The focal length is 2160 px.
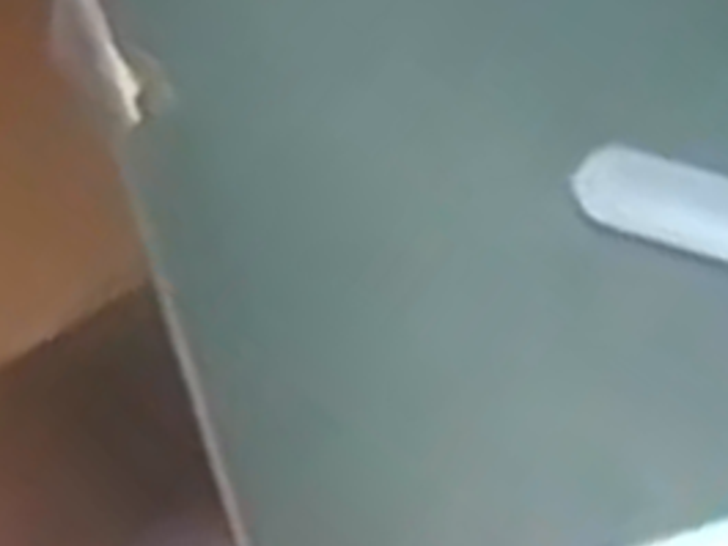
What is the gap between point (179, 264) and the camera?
368mm

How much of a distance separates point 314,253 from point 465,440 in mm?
41

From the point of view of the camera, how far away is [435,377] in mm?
368

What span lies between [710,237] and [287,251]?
71 millimetres

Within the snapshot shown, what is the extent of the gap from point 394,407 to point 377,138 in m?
0.048

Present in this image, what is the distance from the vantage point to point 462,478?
36.3cm

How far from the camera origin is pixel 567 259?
372 mm

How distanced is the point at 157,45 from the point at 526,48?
0.065 metres

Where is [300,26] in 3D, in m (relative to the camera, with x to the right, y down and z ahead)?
(-0.011, -0.044, 0.383)

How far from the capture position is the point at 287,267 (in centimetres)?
37.1

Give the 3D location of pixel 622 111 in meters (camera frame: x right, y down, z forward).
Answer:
(0.045, -0.028, 0.381)

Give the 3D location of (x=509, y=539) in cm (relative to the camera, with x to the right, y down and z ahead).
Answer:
(2.4, 4.3, 36.1)

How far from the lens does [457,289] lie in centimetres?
37.1

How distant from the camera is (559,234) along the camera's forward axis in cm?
37.3

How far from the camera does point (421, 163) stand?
37.7 cm

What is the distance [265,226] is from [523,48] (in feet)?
0.185

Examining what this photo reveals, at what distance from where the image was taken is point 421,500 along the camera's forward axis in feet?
1.191
